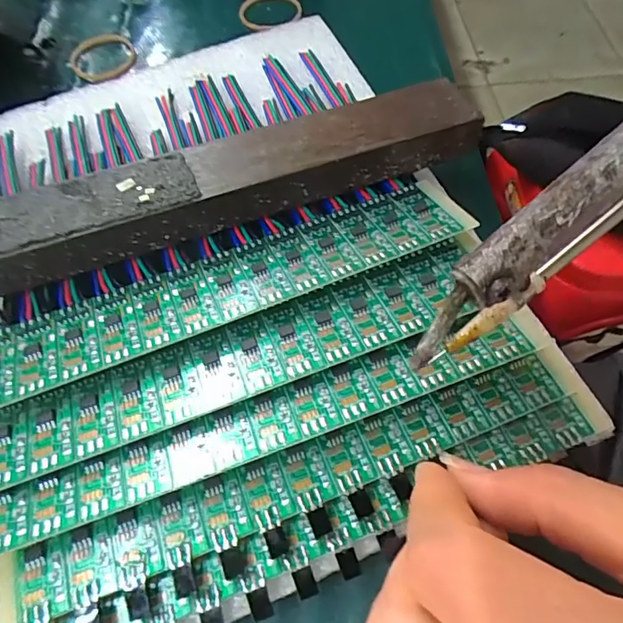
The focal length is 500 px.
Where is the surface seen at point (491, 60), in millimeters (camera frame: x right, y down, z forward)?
(519, -723, 1450)

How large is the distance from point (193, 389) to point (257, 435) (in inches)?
0.92

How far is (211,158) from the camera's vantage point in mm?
174

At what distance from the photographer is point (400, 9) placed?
577mm

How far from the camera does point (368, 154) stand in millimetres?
174

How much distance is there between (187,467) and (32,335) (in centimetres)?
6.8

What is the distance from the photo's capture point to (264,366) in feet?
0.485

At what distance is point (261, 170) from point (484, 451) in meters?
0.113

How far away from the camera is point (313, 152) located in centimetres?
17.4

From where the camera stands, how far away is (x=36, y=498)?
0.133 metres

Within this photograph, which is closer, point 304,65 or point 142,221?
point 142,221

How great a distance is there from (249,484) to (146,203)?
0.093 metres

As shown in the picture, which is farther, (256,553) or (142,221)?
(142,221)

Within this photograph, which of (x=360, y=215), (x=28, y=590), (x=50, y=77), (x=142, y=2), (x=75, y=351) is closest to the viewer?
(x=28, y=590)

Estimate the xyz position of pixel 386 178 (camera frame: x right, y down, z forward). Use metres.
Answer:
(0.028, -0.049, 0.186)

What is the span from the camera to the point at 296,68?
0.232 metres

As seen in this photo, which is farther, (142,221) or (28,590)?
(142,221)

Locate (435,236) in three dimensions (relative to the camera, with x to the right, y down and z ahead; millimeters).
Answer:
(41, -25, 167)

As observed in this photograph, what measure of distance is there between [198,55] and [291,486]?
20.2 cm

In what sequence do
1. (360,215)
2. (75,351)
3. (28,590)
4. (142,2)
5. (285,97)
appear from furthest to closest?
(142,2)
(285,97)
(360,215)
(75,351)
(28,590)

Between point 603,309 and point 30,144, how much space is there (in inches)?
23.36

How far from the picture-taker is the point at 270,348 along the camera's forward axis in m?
0.152

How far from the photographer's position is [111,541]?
0.134m
